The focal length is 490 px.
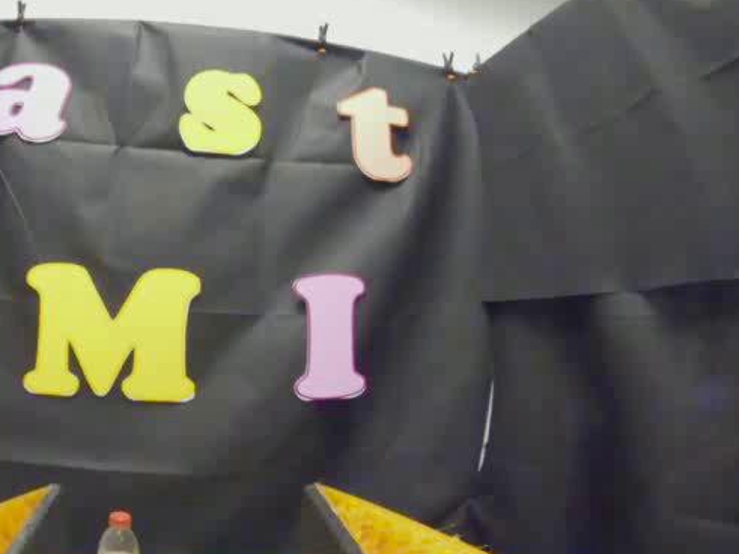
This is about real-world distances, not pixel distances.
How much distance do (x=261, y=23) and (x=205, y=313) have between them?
954 millimetres

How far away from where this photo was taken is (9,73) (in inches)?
32.38

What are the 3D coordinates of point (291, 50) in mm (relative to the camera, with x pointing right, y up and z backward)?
(-164, 703, -1179)

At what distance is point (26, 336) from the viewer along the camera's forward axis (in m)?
0.774

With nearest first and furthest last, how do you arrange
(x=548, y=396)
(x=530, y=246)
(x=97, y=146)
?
(x=97, y=146), (x=548, y=396), (x=530, y=246)

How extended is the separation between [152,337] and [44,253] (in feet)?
1.002

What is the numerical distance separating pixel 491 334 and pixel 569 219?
15.35 inches

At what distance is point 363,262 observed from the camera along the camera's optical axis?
3.673 ft

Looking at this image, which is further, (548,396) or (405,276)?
(405,276)

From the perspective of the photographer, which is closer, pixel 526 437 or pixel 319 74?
pixel 526 437

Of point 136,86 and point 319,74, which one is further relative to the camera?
point 319,74

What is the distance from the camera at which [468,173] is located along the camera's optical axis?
126.6 cm

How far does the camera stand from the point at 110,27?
95.7 cm

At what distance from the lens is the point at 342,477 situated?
104.0 centimetres

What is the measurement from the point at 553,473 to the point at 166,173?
114.1 centimetres

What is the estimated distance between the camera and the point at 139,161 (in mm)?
941

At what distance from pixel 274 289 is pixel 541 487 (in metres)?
0.801

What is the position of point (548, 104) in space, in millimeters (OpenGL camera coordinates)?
(483, 463, -1072)

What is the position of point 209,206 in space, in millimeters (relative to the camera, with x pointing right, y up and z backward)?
(-339, 176, -998)

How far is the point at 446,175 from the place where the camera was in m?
1.258

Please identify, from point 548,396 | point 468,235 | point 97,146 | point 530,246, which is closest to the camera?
point 97,146

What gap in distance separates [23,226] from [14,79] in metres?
0.450

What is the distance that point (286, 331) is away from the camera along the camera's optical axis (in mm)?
1022
